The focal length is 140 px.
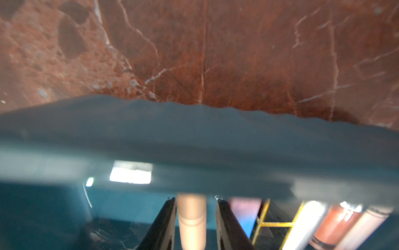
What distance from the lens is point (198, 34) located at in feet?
0.228

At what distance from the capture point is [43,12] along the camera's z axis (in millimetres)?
66

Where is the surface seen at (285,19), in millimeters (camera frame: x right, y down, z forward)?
(43, -47, 67)

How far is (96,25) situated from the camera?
0.225 feet

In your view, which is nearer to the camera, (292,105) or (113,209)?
(292,105)

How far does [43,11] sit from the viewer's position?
0.066m

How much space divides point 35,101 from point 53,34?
41 mm

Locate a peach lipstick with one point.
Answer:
(190, 219)

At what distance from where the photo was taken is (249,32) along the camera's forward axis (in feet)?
0.227

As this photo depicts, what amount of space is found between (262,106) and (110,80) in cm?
8.9

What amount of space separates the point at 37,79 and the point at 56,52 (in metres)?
0.020

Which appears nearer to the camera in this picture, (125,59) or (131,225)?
(125,59)

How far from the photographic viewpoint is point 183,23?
6.8cm

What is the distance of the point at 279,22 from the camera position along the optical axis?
0.221 feet

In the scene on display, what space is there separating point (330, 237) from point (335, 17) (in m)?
0.129

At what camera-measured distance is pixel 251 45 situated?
0.234ft

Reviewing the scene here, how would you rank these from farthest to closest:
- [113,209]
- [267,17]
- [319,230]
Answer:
[113,209] > [319,230] > [267,17]

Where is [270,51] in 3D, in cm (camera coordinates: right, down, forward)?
(3.9, -3.5, 7.2)
